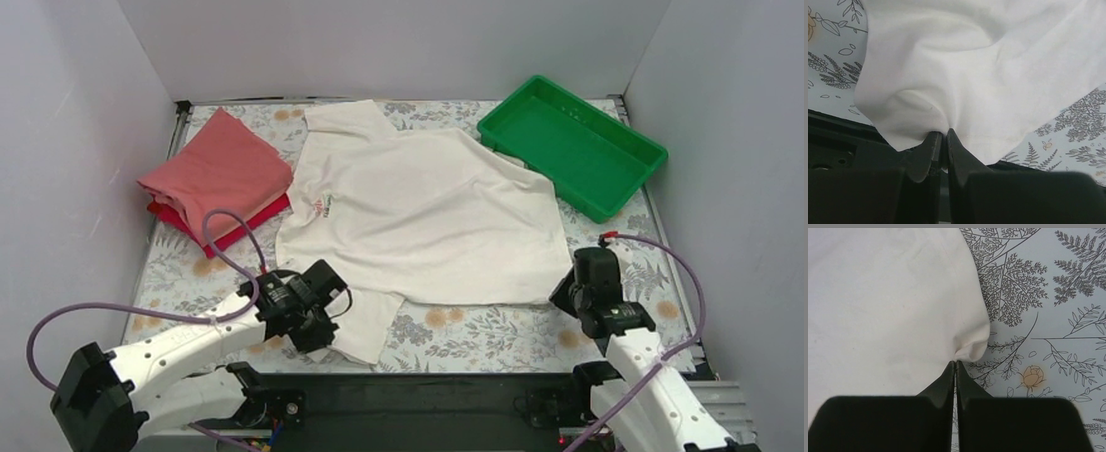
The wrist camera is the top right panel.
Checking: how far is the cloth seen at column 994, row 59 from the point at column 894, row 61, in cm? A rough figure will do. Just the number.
7
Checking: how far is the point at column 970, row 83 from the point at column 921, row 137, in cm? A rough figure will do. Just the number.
6
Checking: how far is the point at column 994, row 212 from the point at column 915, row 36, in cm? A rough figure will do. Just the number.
13
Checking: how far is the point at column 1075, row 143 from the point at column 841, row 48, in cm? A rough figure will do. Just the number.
26
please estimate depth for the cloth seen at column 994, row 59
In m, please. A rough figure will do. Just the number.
0.17
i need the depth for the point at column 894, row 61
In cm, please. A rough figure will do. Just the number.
14
